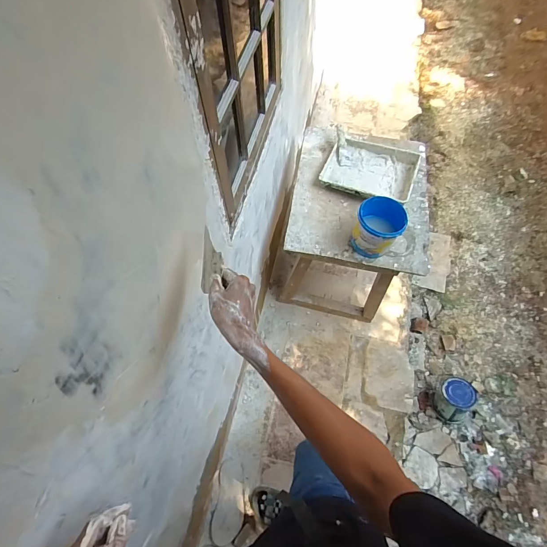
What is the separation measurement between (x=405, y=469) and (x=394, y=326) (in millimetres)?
650

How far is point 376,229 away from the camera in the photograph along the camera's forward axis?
1110 millimetres

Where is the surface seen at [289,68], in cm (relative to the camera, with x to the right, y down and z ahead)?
(6.3, -77.2, 127.1)

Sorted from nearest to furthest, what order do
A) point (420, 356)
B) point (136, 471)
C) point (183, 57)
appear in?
point (183, 57)
point (136, 471)
point (420, 356)

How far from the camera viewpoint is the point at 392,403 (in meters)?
1.48

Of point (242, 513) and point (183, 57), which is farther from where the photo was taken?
point (242, 513)

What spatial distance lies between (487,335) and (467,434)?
55.7 cm

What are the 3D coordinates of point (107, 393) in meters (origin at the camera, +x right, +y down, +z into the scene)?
(-0.226, 0.165, 0.458)

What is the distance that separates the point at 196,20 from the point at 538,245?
2363mm

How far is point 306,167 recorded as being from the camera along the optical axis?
141.7 cm

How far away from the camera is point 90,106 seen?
335mm

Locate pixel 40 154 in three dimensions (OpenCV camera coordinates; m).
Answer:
(-0.196, -0.099, 0.290)

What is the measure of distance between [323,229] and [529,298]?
1.50 metres

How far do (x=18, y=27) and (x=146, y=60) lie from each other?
0.18 meters

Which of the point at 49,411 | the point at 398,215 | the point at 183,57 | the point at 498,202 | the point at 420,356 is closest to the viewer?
the point at 49,411

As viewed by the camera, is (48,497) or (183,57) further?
(183,57)

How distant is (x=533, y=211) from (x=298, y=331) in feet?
6.27

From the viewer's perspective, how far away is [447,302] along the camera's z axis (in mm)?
1867

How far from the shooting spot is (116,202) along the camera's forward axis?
406mm

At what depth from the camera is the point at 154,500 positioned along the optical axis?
71.5 cm

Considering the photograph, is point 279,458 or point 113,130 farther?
point 279,458

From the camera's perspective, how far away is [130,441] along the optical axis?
55.5 centimetres

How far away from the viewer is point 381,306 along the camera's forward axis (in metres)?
1.72
